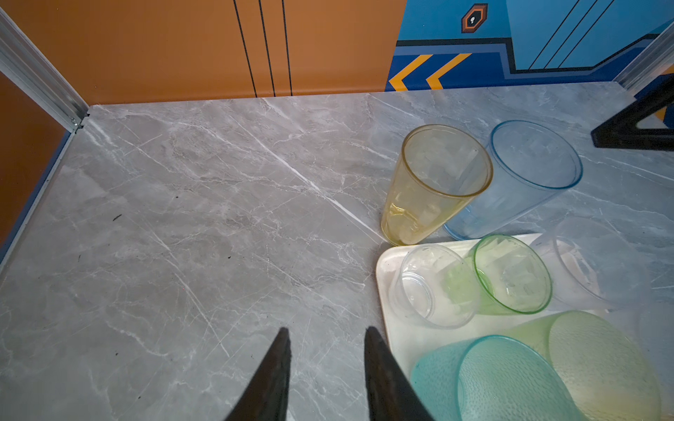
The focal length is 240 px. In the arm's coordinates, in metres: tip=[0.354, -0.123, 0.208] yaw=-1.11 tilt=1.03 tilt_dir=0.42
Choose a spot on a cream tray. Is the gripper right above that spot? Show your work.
Cream tray: pixel (386, 269)
Where the gripper would land: (316, 358)
Error right in the picture ≈ 0.089 m
Error up in the picture ≈ 0.091 m
Picture right, in the arm's axes = (cos(yaw), sin(yaw)) = (cos(-1.11), sin(-1.11)) = (0.445, -0.896)
Picture up, in the arm's axes = (-sin(yaw), cos(yaw)) = (0.896, 0.445)
Move = error right × picture right + error up × picture up = 0.089 × (0.445, -0.896) + 0.091 × (0.896, 0.445) = (0.121, -0.039) m
New position = tip + move = (0.354, -0.123) + (0.121, -0.039) = (0.475, -0.162) m
Length of the move = √(0.121² + (-0.039)²) = 0.127 m
Lined up (within 0.02 m)? 0.127 ≥ 0.02, so no
